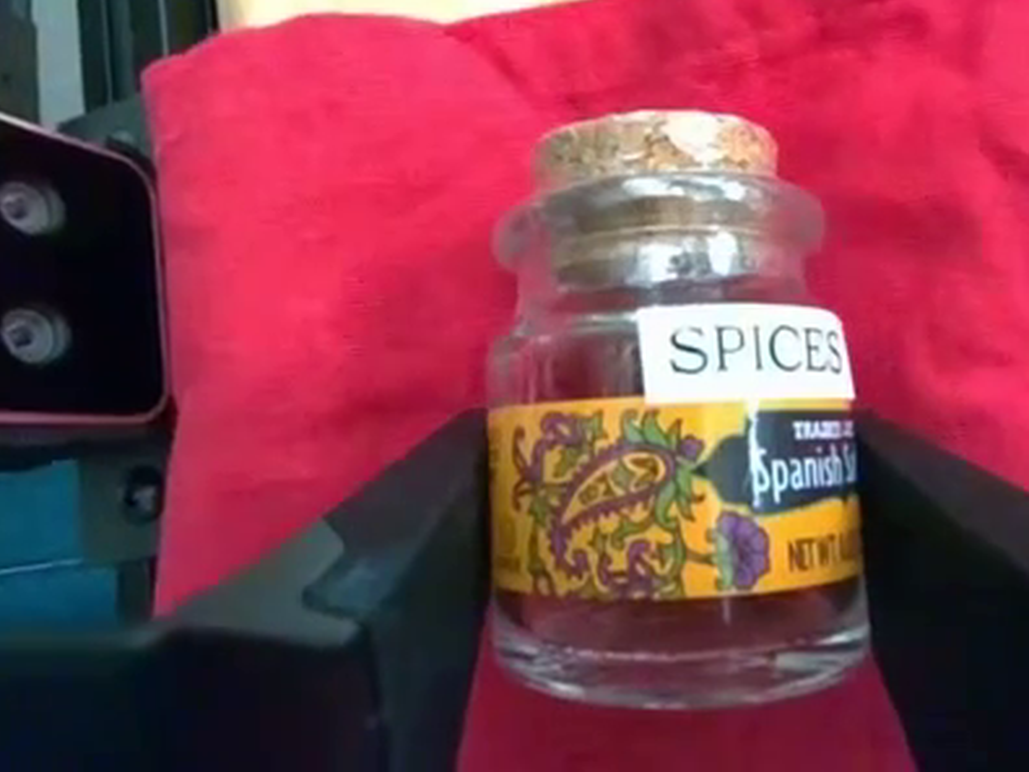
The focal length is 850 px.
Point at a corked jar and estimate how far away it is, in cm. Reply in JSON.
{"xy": [671, 370], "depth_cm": 8.1}
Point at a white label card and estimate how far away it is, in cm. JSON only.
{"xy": [723, 352], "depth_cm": 8.2}
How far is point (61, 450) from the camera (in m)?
0.12
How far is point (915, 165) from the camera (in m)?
0.10
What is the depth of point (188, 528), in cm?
11.4
